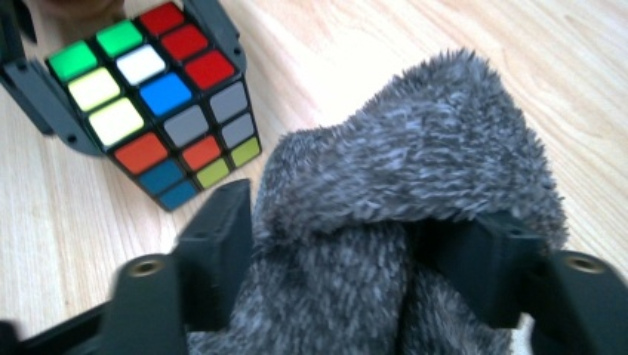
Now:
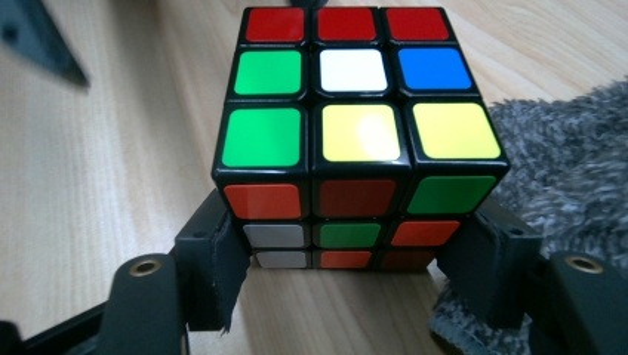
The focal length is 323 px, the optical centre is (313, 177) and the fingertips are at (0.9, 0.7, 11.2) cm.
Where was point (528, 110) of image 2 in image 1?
[303, 140]
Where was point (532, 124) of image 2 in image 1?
[304, 153]
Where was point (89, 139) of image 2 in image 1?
out of view
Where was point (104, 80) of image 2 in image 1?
out of view
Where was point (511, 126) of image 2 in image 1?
[289, 156]
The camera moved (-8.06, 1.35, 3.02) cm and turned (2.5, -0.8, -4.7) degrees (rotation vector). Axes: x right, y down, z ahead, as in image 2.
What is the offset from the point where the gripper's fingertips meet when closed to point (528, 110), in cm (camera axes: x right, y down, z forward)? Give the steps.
Match in image 1: (303, 140)
Lens distortion: small
Corrected for the turn = (303, 140) rotated by (-2.5, 0.8, 4.7) degrees = (310, 154)
Parallax in x = 310 - 528 = -218 px
Pixels from centre = 310 - 313 = -3 px
Depth = (focal length * move right - pixels from centre * move ahead) / parallax = (323 * (-8.06) - (-3) * 3.02) / (-218) = (-2603.38 - (-9.06)) / (-218) = -2594.32 / (-218) = 11.9 cm
Right of the camera = (x - centre x) * depth / focal length = (528 - 313) * 11.9 / 323 = 7.9 cm
Down from the camera = (y - centre y) * depth / focal length = (110 - 177) * 11.9 / 323 = -2.5 cm
Offset = (right, down, depth) - fingertips = (7.9, -2.5, 11.9) - (0.9, 0.7, 11.2) = (7.0, -3.2, 0.7) cm
Would the fingertips close on that exact spot? no
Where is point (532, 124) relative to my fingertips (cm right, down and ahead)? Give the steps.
Match in image 1: (304, 153)
Lens distortion: small
Corrected for the turn = (304, 153) rotated by (-2.5, 0.8, 4.7) degrees = (310, 167)
Parallax in x = 310 - 532 = -222 px
Pixels from centre = 310 - 313 = -3 px
Depth = (focal length * move right - pixels from centre * move ahead) / parallax = (323 * (-8.06) - (-3) * 3.02) / (-222) = (-2603.38 - (-9.06)) / (-222) = -2594.32 / (-222) = 11.7 cm
Right of the camera = (x - centre x) * depth / focal length = (532 - 313) * 11.7 / 323 = 7.9 cm
Down from the camera = (y - centre y) * depth / focal length = (124 - 177) * 11.7 / 323 = -1.9 cm
Offset = (right, down, depth) - fingertips = (7.9, -1.9, 11.7) - (0.9, 0.7, 11.2) = (7.0, -2.6, 0.5) cm
Would the fingertips close on that exact spot? no
